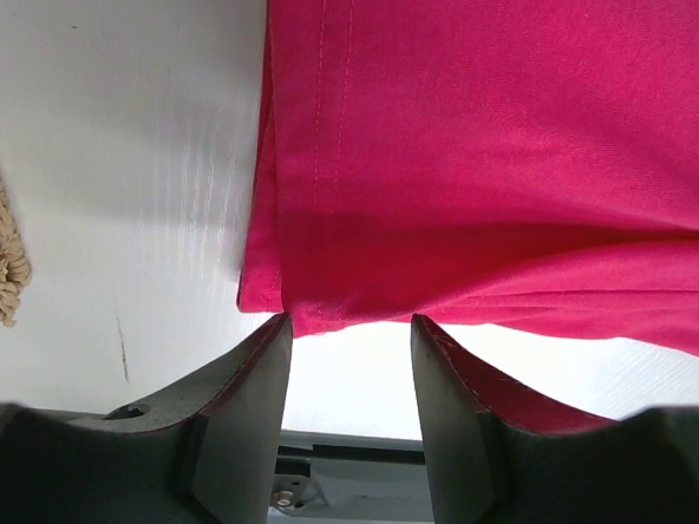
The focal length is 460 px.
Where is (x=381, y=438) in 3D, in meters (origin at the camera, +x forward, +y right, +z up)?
(0.316, 0.022, -0.122)

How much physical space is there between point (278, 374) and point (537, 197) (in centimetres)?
9.9

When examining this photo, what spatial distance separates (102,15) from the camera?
123mm

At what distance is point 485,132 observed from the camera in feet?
0.429

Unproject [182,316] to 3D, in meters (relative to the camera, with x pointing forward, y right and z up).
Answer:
(0.213, -0.077, -0.025)

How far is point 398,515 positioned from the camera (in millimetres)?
418

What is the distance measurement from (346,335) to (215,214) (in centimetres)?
9.1

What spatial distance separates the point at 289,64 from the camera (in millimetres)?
118

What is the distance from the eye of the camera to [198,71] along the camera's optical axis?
0.134 metres

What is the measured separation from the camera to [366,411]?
28.4 centimetres

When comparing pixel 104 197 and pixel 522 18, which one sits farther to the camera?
pixel 104 197

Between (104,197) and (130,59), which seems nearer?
(130,59)

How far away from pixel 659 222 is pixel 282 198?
0.126 metres

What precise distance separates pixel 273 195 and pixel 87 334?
134mm

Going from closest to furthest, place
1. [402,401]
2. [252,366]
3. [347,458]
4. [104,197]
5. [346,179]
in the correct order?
[252,366] → [346,179] → [104,197] → [402,401] → [347,458]

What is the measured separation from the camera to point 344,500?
0.384 metres

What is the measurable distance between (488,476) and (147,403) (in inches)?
2.24

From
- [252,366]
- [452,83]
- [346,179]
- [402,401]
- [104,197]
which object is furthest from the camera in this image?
[402,401]

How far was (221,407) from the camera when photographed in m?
0.076

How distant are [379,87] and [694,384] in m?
0.278

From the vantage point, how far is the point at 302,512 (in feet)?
1.298

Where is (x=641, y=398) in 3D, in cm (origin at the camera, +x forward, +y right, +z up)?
(28.3, 18.2, -8.5)

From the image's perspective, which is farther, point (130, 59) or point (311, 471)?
point (311, 471)
